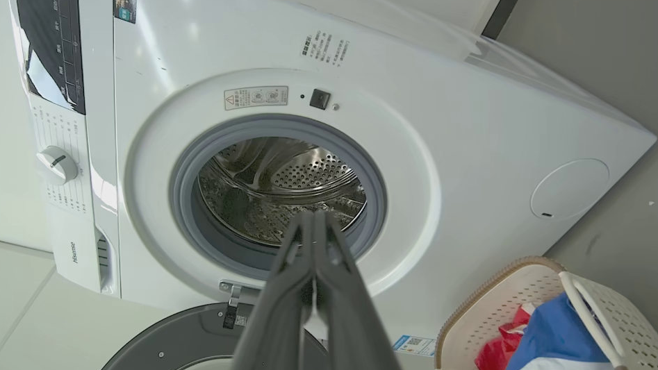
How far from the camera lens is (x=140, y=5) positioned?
351mm

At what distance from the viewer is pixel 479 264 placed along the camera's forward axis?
600 millimetres

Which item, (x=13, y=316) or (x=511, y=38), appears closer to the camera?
(x=511, y=38)

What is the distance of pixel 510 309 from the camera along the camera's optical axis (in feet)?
1.835

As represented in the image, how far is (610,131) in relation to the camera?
464 millimetres

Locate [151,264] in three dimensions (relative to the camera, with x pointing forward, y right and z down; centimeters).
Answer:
(58.5, -31.7, 14.0)

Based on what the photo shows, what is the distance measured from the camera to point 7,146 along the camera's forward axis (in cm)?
110.2

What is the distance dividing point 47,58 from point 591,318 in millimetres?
676

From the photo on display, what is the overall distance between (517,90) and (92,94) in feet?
1.693

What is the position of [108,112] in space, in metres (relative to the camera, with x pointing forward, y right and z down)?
(0.421, -0.280, -0.093)

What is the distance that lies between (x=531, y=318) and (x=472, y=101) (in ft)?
0.973

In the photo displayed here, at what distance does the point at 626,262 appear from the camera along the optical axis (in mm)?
498

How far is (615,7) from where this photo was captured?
0.625 metres

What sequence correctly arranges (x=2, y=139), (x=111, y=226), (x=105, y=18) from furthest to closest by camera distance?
(x=2, y=139), (x=111, y=226), (x=105, y=18)

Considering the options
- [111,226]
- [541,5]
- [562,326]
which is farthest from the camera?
[541,5]

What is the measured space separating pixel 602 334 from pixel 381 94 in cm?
34.5

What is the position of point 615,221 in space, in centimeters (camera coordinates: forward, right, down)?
(52.9, 43.3, 5.6)

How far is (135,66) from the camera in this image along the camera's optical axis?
38.7 centimetres

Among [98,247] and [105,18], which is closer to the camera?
[105,18]

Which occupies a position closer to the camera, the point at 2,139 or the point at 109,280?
the point at 109,280

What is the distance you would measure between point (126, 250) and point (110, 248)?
3.0 cm

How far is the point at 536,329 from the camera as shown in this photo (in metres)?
0.452

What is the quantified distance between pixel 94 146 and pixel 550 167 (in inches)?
24.77
